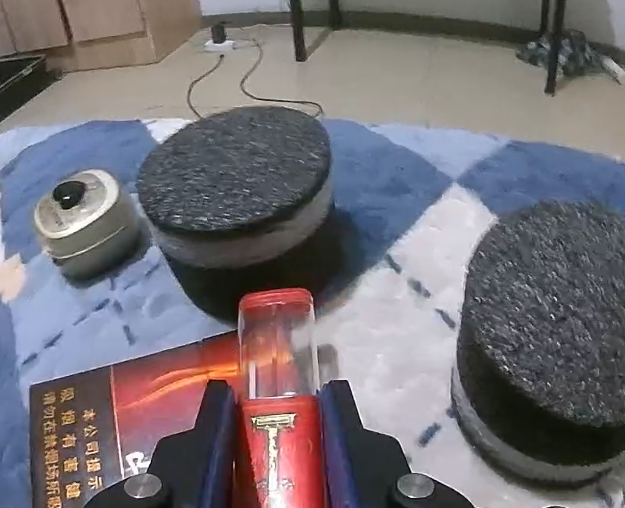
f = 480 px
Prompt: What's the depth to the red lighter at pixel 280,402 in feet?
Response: 0.4

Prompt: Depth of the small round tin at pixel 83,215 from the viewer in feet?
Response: 0.6

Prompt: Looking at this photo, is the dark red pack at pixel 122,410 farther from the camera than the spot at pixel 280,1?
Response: Nope.

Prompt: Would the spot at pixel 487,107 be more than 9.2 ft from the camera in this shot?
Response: Nope.

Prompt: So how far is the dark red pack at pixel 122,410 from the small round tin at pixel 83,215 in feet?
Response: 0.3

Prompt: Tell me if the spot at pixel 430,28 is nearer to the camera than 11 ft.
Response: Yep.

